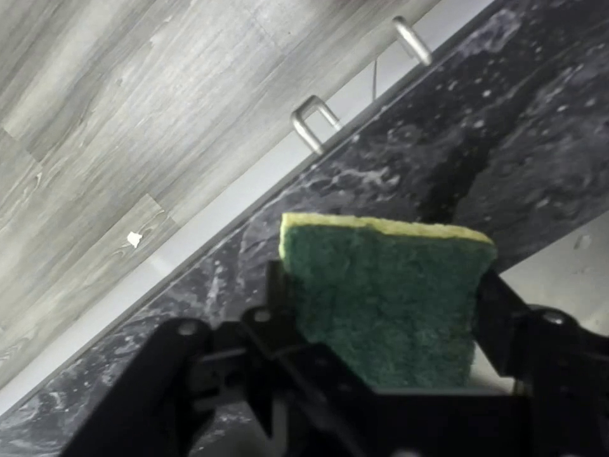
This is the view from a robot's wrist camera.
more distant: point (515,299) or point (570,358) = point (515,299)
point (527,311) z distance from camera (cm) = 12.9
3D distance between point (504,313) and point (464,310) (cm) = 2.4
camera-to-point (464,310) distance (cm) = 15.7
